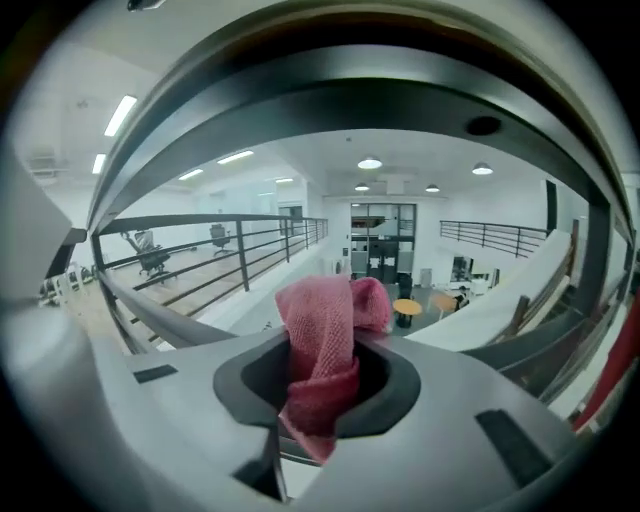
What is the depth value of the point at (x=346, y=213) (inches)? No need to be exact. 303 in
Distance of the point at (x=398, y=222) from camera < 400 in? yes
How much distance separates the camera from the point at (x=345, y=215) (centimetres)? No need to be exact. 772 cm
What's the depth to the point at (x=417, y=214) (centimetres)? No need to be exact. 701 cm
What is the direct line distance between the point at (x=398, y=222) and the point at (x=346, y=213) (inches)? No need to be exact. 114 in
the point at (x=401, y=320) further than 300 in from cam no
